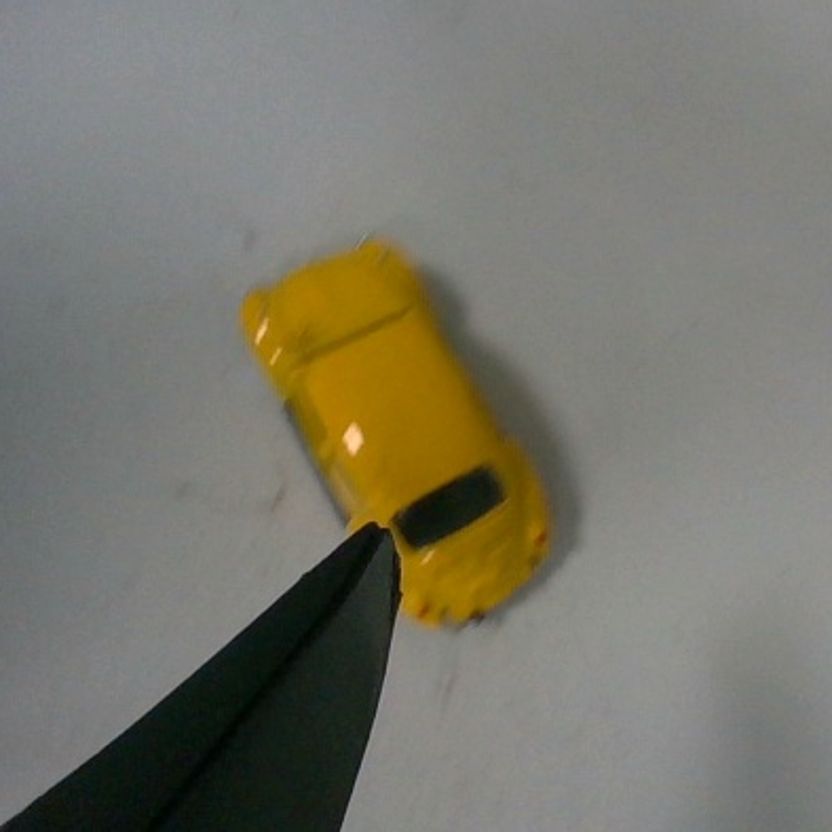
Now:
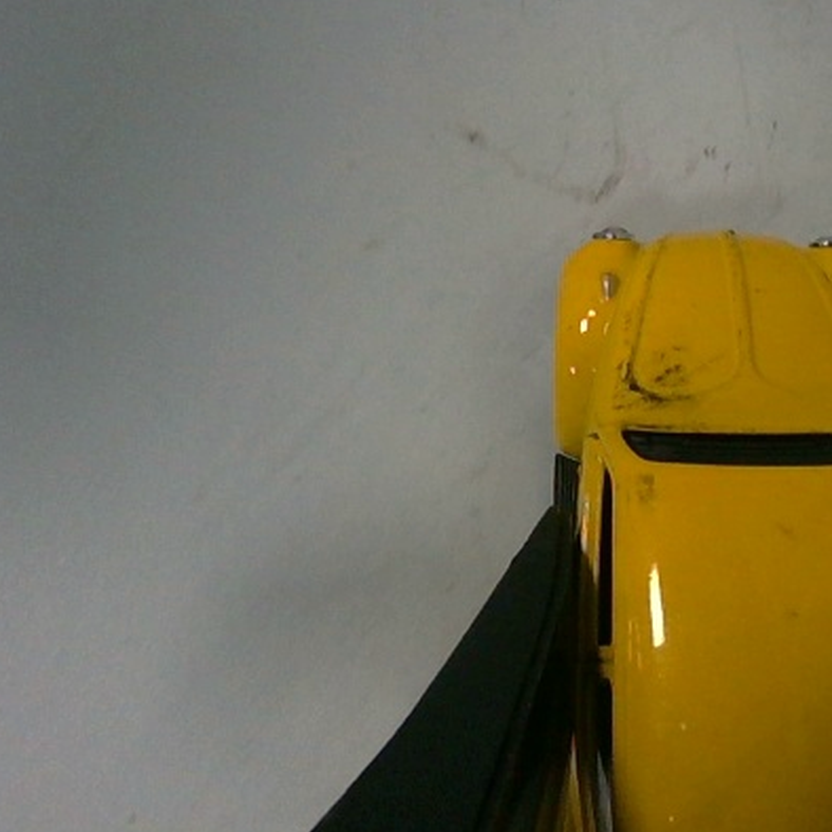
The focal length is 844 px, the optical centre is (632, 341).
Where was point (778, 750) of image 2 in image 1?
out of view
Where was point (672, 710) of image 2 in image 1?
out of view
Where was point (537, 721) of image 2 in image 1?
on the gripper
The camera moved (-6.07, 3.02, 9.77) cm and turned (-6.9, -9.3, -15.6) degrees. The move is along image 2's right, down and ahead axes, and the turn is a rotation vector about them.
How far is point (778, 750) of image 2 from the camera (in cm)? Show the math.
In image 1: out of view, so can't triangulate
Depth ≈ 7.4 cm
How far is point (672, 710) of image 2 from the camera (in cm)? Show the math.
In image 1: out of view, so can't triangulate
Depth ≈ 7.5 cm
